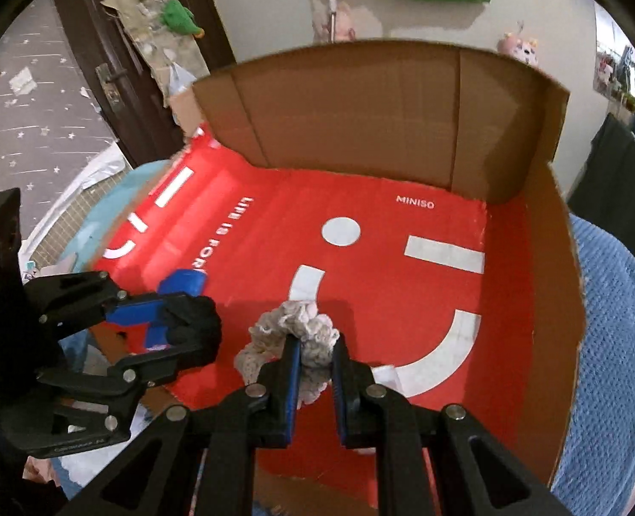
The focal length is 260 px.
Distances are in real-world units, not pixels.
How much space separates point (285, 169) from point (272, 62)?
13.1 cm

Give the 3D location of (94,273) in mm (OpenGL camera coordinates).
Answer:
(-156, -7, -134)

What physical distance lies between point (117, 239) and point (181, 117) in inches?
6.12

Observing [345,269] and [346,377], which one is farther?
[345,269]

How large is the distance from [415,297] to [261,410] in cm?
13.3

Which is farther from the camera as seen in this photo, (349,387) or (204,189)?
(204,189)

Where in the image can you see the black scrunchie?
(196, 325)

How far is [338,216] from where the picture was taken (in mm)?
228

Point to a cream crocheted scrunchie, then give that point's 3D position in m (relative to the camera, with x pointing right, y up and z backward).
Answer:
[300, 327], at (-0.007, -0.029, -0.107)

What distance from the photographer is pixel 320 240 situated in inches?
8.51

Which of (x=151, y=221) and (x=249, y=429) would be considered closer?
(x=249, y=429)

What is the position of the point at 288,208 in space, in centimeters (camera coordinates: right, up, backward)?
(-2.7, 4.8, -24.9)

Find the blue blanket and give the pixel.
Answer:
(603, 320)

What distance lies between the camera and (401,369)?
14.2 centimetres

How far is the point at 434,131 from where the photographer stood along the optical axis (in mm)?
182

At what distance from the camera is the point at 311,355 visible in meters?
0.106

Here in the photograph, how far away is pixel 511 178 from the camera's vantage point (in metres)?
0.171

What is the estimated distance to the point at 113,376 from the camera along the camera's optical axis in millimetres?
89

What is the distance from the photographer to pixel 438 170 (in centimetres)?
20.9

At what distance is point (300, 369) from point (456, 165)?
0.659ft
